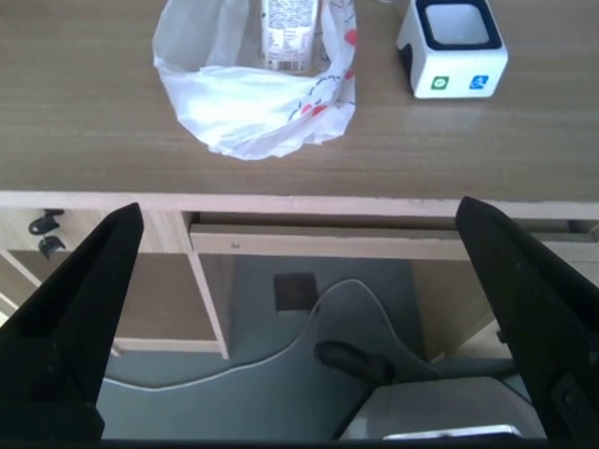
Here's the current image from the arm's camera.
Guess how far the surface at (x=134, y=30) is from the lens. I need it in inches. Answer: 22.0 in
What's the camera depth reading for the surface at (x=572, y=84)? I need it in inches. Answer: 21.6 in
Which one is more distant from the lens: the surface at (x=202, y=230) or the surface at (x=594, y=425)? Answer: the surface at (x=202, y=230)
